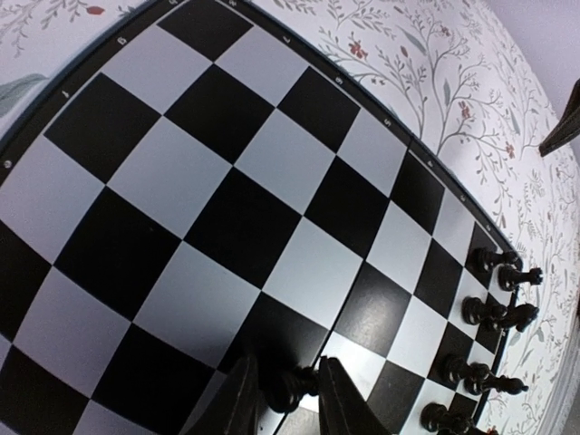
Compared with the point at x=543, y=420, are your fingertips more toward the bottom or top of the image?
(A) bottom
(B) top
(B) top
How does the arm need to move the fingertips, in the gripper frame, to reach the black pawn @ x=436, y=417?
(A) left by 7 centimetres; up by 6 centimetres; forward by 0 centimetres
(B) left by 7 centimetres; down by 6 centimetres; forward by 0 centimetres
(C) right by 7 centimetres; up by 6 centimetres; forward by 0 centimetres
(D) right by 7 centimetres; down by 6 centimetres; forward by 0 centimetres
(D) right by 7 centimetres; down by 6 centimetres; forward by 0 centimetres
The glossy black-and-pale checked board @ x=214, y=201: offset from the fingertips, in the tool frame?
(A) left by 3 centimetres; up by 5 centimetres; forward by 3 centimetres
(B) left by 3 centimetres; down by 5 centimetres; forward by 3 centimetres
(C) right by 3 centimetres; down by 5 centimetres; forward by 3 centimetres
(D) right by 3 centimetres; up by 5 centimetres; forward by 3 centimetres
(A) left by 3 centimetres; up by 5 centimetres; forward by 3 centimetres
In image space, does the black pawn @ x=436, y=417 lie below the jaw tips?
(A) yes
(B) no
(A) yes
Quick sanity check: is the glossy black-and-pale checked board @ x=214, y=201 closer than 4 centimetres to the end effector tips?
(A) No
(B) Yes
(A) No
